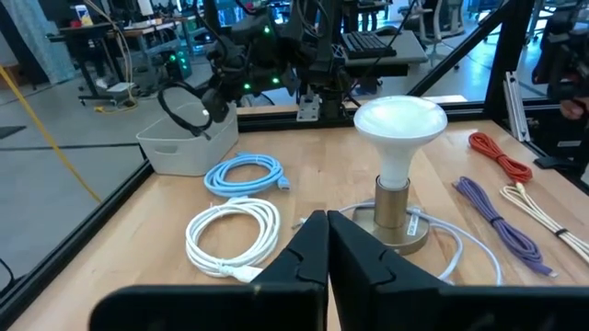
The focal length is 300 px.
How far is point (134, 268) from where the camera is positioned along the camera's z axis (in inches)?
15.23

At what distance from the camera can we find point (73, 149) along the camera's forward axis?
276.8 centimetres

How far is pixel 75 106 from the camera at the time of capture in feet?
12.693

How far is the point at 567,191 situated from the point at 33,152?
373.0 centimetres

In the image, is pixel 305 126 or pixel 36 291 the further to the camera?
pixel 305 126

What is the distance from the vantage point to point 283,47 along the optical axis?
20.02 inches

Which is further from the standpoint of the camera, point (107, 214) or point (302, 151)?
point (302, 151)

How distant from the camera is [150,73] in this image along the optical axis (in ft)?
13.243

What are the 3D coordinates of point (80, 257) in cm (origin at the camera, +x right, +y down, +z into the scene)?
(-30.3, 12.5, 41.3)

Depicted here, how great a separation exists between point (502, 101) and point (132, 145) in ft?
9.304

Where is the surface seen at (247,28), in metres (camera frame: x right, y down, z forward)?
(-0.077, -0.217, 0.461)

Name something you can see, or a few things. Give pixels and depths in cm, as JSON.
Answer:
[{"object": "white bin", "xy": [184, 151], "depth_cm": 54.1}]

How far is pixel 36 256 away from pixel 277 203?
182.9cm

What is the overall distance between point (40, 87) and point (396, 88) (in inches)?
237.00

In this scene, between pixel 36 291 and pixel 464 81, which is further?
pixel 464 81

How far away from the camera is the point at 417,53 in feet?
3.141

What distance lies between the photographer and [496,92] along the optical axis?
2.071ft

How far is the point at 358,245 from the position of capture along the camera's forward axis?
0.076 meters
